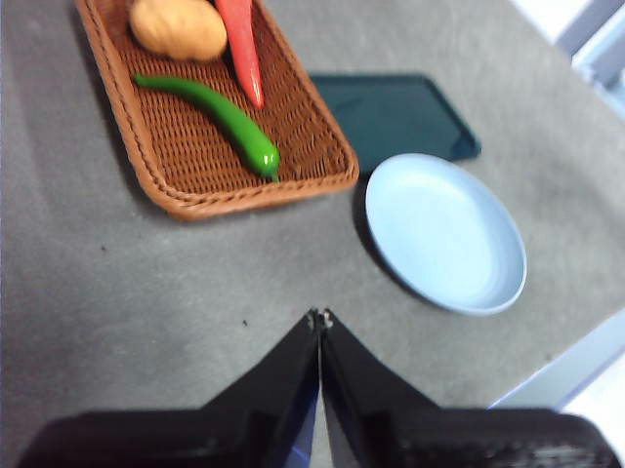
Estimate the sideways and vertical offset of the red fruit at (241, 44) from the gripper's line of sight.
Left by 8.2 centimeters, then up by 9.6 centimeters.
What is the lateral distance, with direction, from the gripper tips to the orange-yellow oval fruit at (180, 27)?
Left by 13.5 centimeters.
Question for the scene: gripper goes 20 centimeters ahead in its facing direction — is the orange-yellow oval fruit at (180, 27) still beyond it? Reply YES or NO.
YES.
how far till the fingertips are even with the red fruit at (241, 44)
39.3 centimeters.
The orange-yellow oval fruit at (180, 27) - up or down from the gripper axis in the wrist image?
Up.
